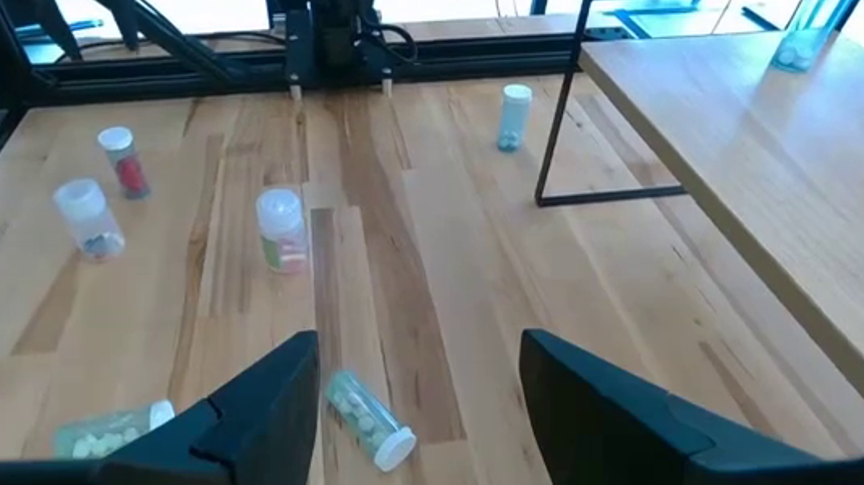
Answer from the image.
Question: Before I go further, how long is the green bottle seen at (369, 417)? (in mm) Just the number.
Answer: 65

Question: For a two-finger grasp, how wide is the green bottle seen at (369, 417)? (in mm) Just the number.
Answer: 24

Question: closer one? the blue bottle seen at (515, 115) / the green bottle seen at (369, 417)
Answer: green bottle

